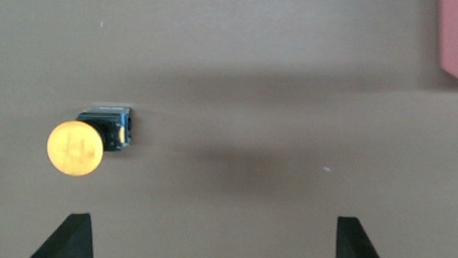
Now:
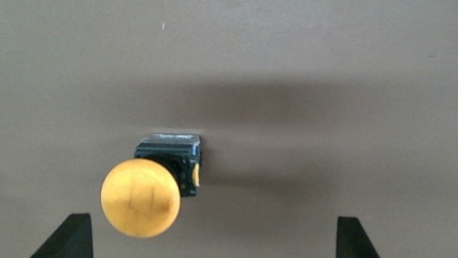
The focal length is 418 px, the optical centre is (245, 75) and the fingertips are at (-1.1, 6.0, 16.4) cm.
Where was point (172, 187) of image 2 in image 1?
[96, 140]
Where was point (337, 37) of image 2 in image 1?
[232, 34]
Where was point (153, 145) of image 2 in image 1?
[90, 114]
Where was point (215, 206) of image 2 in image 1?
[142, 160]
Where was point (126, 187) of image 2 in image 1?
[64, 140]
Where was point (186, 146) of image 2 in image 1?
[116, 114]
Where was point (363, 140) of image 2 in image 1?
[254, 112]
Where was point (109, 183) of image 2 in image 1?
[52, 137]
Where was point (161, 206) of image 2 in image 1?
[89, 153]
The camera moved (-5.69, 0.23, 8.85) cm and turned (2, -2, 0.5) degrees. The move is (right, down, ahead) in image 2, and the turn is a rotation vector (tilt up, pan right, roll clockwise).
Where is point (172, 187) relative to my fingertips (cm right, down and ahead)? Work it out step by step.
Match in image 1: (96, 140)
Lens distortion: small
Without the rotation = (96, 140) rotated by (-2, 2, -0.5) degrees = (112, 155)
Shift in x = 112 - 172 = -60 px
Pixels from centre = 112 - 245 = -133 px
Depth = (focal length * move right - pixels from centre * move ahead) / shift = (418 * (-5.69) - (-133) * 8.85) / (-60) = (-2378.42 - (-1177.05)) / (-60) = -1201.37 / (-60) = 20.0 cm
Right of the camera = (x - centre x) * depth / focal length = (172 - 245) * 20.0 / 418 = -3.5 cm
Down from the camera = (y - centre y) * depth / focal length = (187 - 75) * 20.0 / 418 = 5.4 cm
From the fingertips = (right, down, depth) - fingertips = (-3.5, 5.4, 20.0) - (-1.1, 6.0, 16.4) = (-2.4, -0.6, 3.6) cm
Between the fingers? no
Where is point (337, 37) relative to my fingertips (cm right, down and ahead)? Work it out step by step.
Match in image 1: (232, 34)
Lens distortion: small
Without the rotation = (232, 34) rotated by (-2, 2, -0.5) degrees = (246, 49)
Shift in x = 246 - 337 = -91 px
Pixels from centre = 246 - 245 = 1 px
Depth = (focal length * move right - pixels from centre * move ahead) / shift = (418 * (-5.69) - 1 * 8.85) / (-91) = (-2378.42 - 8.85) / (-91) = -2387.27 / (-91) = 26.2 cm
Right of the camera = (x - centre x) * depth / focal length = (337 - 245) * 26.2 / 418 = 5.8 cm
Down from the camera = (y - centre y) * depth / focal length = (37 - 75) * 26.2 / 418 = -2.4 cm
From the fingertips = (right, down, depth) - fingertips = (5.8, -2.4, 26.2) - (-1.1, 6.0, 16.4) = (6.9, -8.4, 9.8) cm
Between the fingers? no
